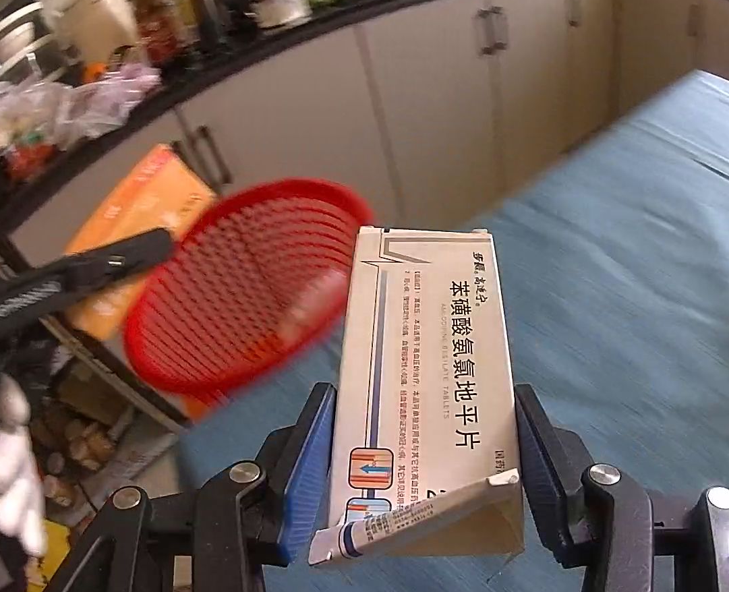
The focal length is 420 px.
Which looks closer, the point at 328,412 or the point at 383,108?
the point at 328,412

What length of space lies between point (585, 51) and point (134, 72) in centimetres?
137.9

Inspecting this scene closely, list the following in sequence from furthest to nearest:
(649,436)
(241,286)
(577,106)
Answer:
(577,106)
(241,286)
(649,436)

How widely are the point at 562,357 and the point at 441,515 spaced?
13.7 cm

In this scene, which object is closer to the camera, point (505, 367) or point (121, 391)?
point (505, 367)

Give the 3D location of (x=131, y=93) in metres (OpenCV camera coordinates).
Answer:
(-0.402, -0.328, 0.551)

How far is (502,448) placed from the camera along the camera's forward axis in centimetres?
9.7

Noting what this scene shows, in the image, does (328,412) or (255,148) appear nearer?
(328,412)

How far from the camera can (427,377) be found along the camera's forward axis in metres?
0.113

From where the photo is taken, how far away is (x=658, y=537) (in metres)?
0.055

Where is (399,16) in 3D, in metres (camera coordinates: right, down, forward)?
(0.056, -0.598, 0.738)

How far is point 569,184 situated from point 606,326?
123 millimetres

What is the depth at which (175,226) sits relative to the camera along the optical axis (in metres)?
0.202

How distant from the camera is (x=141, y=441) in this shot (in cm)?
103.3

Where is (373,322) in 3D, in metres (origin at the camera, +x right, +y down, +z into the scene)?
(0.003, 0.008, 0.127)

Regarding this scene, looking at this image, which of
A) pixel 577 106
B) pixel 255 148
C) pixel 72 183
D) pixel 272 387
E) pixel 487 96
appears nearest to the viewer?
pixel 272 387

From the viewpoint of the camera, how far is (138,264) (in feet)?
0.583

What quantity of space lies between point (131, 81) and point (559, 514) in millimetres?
759

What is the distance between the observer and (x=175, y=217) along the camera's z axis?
20.3cm

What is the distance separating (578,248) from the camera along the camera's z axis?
22.3 cm

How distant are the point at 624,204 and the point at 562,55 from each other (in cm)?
119.6

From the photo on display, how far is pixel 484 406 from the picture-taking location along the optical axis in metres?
0.105

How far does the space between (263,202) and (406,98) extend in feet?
2.174
